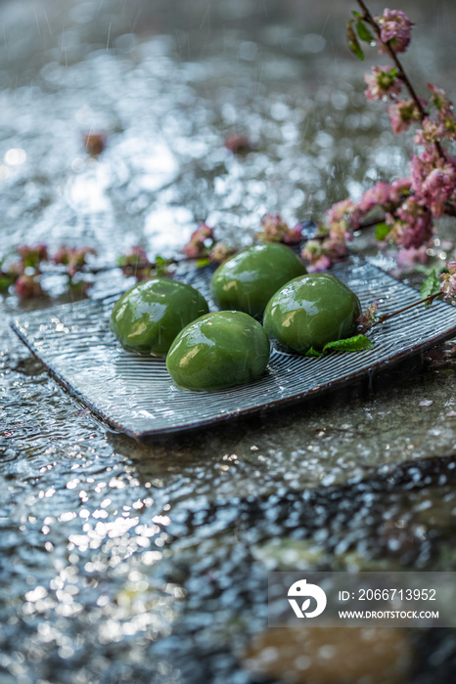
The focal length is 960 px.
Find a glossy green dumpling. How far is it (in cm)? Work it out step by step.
Location: (218, 352)
Endpoints: (167, 368), (267, 336)
Span in the image = √((267 − 167)² + (368 − 336)²) = 105 px
Physical span ≈ 5.3 cm
Distance from the camera = focal length × physical span / span in the image = 960 × 5.3 / 105 = 48.5 cm
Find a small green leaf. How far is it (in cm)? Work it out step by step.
Location: (349, 345)
Endpoints: (323, 348), (372, 342)
Span in the image = √((372 − 323)² + (348 − 342)²) = 49 px
Physical span ≈ 2.6 cm
Distance from the camera = focal length × physical span / span in the image = 960 × 2.6 / 49 = 50.9 cm
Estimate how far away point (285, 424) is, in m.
0.47
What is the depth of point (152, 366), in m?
0.53
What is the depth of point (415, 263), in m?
0.64
